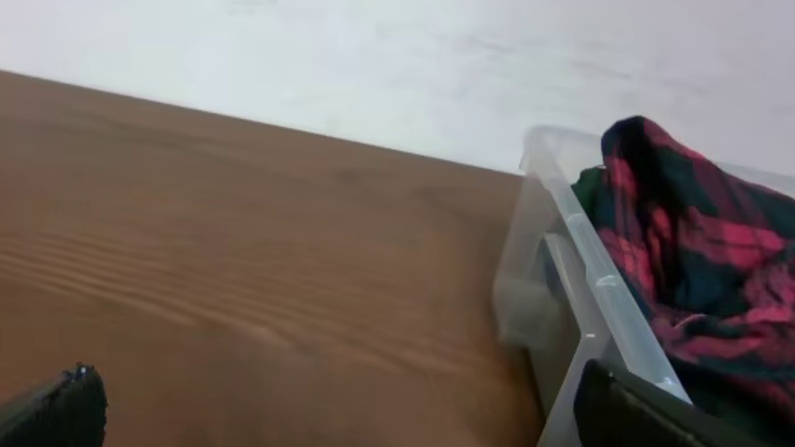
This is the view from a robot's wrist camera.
gap fingertips the container seen at (x=572, y=286) ... 7.6 inches
gap fingertips the garment seen at (x=708, y=237) ... 9.0 inches
